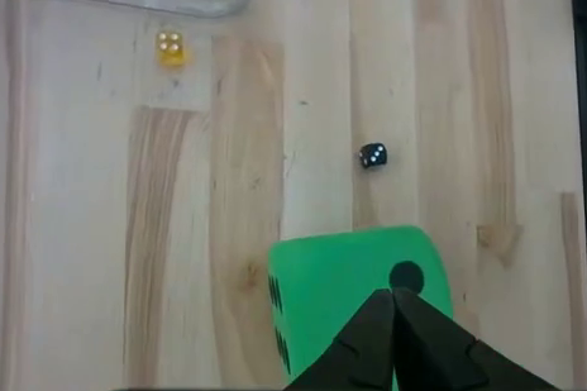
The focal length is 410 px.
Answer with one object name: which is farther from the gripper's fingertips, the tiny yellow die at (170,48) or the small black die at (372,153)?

tiny yellow die

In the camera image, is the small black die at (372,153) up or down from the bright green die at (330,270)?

up

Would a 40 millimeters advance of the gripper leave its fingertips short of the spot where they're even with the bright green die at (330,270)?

yes

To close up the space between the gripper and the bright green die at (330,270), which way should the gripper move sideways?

left

